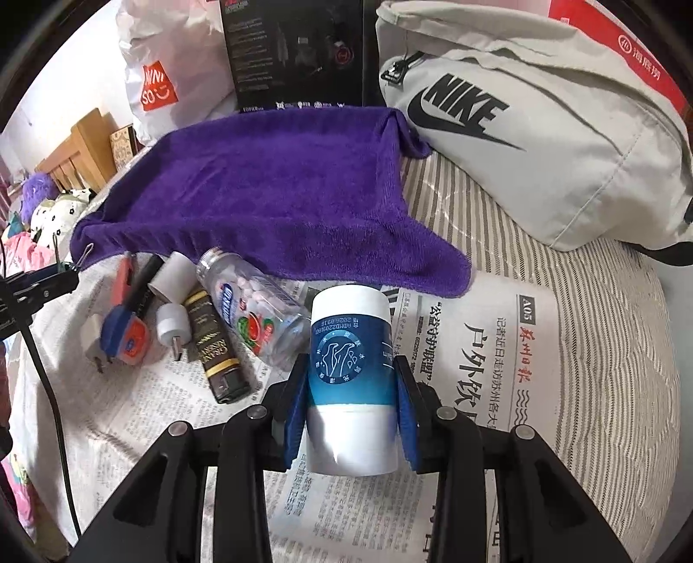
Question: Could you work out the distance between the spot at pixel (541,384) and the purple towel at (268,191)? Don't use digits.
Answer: Twenty-six centimetres.

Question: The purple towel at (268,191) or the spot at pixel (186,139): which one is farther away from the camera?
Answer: The spot at pixel (186,139).

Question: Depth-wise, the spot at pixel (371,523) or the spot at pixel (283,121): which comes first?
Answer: The spot at pixel (371,523).

